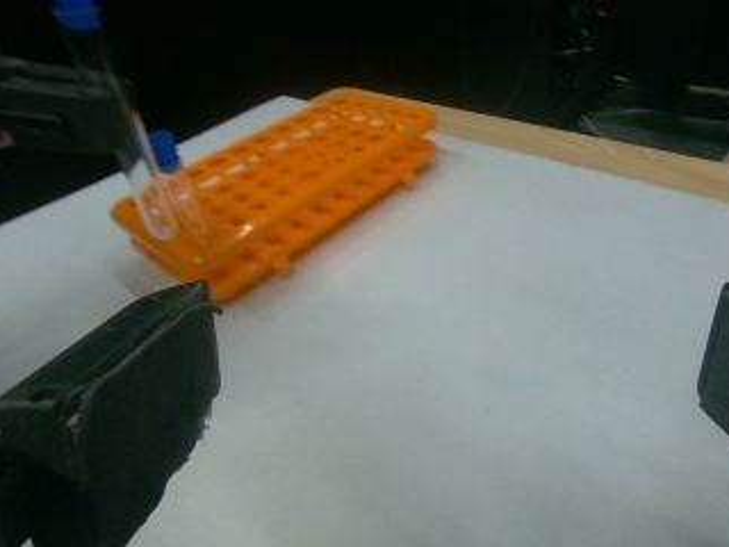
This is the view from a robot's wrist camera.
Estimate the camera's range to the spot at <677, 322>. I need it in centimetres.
That's 26.1 centimetres.
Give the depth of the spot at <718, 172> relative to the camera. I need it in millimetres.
About 394 millimetres.
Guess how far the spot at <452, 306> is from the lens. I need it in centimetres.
Estimated at 30.3 centimetres.
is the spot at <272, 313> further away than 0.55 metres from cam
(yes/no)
No.
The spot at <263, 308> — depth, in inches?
13.1 inches from the camera.
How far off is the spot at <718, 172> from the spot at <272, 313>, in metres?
Looks like 0.383 metres.
